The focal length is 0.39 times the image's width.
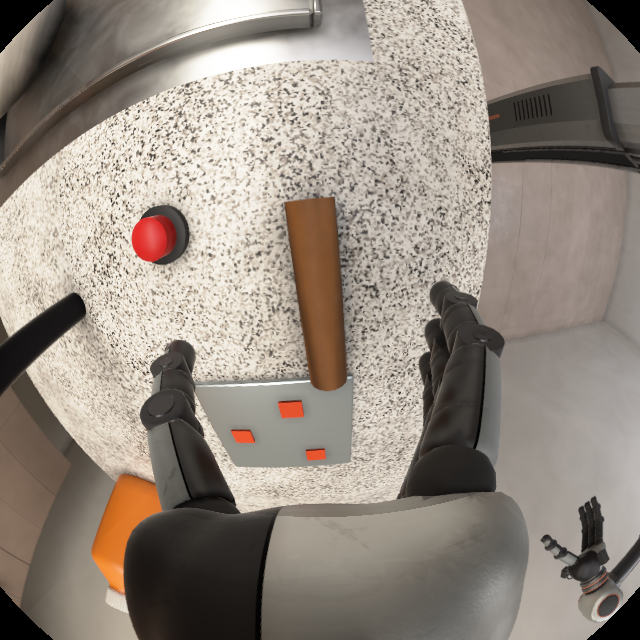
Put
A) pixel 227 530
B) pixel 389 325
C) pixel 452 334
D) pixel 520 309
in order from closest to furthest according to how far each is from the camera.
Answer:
pixel 227 530 < pixel 452 334 < pixel 389 325 < pixel 520 309

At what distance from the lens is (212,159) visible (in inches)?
6.14

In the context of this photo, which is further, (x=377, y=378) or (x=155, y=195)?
(x=377, y=378)

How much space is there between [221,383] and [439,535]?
10.28 inches

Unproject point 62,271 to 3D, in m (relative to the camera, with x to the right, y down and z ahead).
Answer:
(-0.302, -0.057, 0.179)

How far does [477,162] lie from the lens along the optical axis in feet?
0.531

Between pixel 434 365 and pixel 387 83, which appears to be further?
pixel 387 83

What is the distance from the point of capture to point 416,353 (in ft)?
0.827

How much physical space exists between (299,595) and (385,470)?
17.29 inches

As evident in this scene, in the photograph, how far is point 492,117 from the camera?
0.299 meters

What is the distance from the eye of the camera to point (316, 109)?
14.3 centimetres

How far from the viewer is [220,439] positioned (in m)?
0.295

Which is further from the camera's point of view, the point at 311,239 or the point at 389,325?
the point at 389,325

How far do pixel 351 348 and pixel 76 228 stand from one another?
322mm

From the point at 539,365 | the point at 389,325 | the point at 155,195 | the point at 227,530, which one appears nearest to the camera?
the point at 227,530

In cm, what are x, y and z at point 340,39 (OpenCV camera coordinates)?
(1.6, -22.6, 10.9)

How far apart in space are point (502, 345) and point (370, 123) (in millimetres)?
182

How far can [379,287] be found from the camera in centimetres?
21.5

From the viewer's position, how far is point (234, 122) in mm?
143

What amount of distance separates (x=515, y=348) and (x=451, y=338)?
1.757m

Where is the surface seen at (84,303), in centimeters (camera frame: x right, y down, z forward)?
(-27.3, -1.9, 20.0)

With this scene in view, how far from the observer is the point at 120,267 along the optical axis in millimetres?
188

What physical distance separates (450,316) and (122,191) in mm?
265
